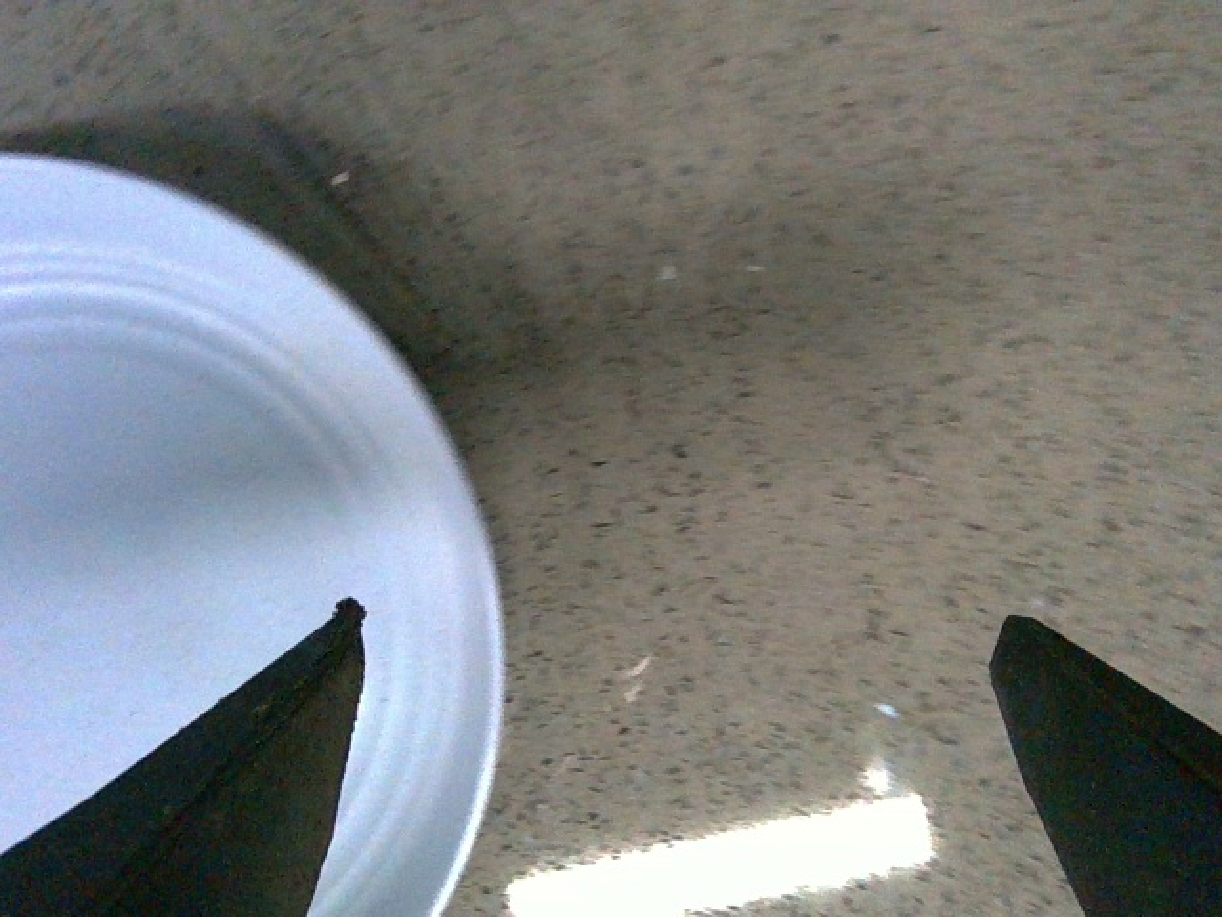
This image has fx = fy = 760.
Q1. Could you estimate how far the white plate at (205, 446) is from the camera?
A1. 17.4 centimetres

